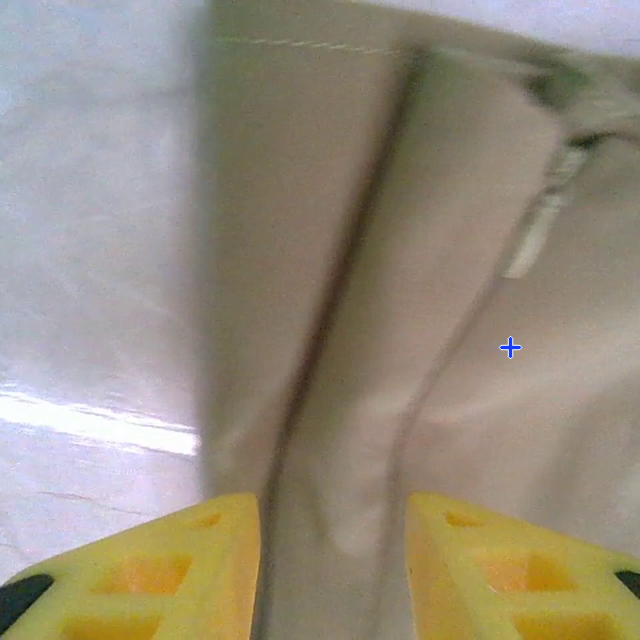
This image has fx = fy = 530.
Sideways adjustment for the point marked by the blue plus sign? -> I need to move sideways to line up with the point marked by the blue plus sign, and the move is 44 mm to the right.
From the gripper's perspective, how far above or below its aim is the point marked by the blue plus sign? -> To bring the jaws onto the point marked by the blue plus sign vertically in the wrist view, the gripper should travel 10 mm up.
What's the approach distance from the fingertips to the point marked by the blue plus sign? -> Depth-wise, along the approach, the point marked by the blue plus sign lies in front of the fingers by 45 mm.
